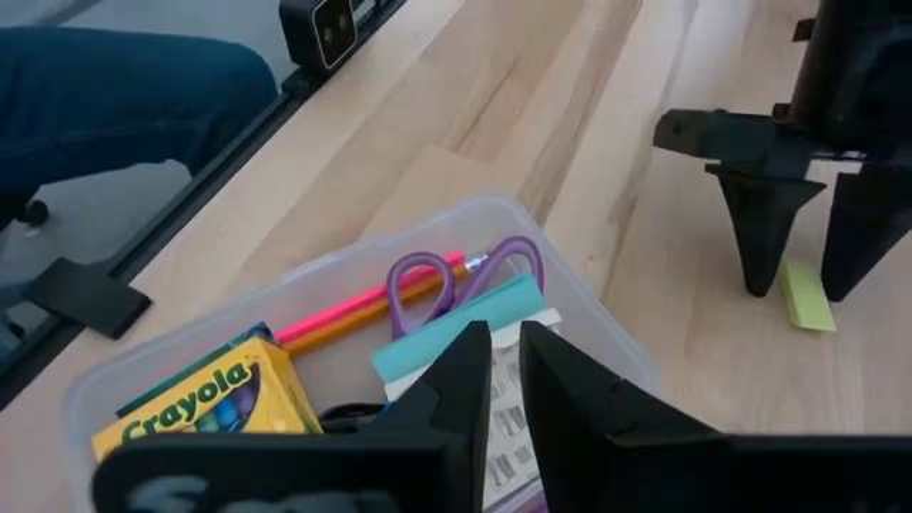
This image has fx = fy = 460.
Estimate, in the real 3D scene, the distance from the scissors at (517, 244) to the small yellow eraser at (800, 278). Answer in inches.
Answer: 6.9 inches
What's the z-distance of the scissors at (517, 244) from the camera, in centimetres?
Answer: 23.7 centimetres
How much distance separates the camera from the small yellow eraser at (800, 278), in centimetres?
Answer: 26.8 centimetres
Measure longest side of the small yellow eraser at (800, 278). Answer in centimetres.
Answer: 4.4 centimetres
